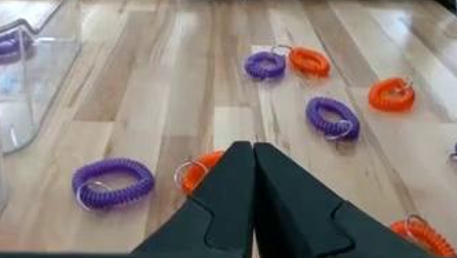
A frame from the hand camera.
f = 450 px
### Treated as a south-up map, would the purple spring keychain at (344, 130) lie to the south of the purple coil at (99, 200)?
yes

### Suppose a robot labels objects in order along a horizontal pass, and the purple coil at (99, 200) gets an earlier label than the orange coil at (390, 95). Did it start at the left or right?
left

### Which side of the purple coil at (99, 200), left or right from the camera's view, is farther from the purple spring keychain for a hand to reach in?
left

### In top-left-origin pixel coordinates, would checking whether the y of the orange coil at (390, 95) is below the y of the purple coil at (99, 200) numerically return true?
yes

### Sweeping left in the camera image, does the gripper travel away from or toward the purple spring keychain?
away from

